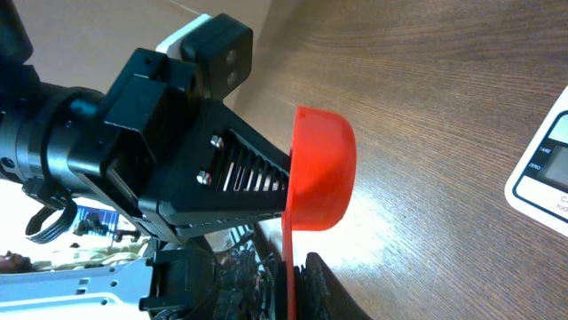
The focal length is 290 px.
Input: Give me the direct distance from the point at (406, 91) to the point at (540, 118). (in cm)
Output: approximately 12.2 centimetres
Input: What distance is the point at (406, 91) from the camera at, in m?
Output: approximately 0.295 metres
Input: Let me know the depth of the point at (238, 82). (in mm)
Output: approximately 204 millimetres
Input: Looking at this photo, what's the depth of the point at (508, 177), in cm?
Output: approximately 19.7 centimetres
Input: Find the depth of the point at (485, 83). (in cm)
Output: approximately 22.6 centimetres
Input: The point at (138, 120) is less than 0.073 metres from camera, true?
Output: no
